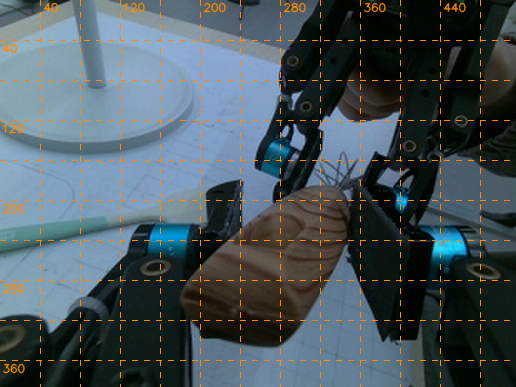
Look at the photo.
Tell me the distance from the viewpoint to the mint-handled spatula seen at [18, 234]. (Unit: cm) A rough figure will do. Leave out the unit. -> 25
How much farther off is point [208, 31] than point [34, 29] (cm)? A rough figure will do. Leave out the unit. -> 9
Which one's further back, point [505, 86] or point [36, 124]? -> point [36, 124]
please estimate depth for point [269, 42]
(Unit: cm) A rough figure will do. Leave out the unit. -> 192
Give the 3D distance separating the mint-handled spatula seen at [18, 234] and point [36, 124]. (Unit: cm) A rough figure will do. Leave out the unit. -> 12
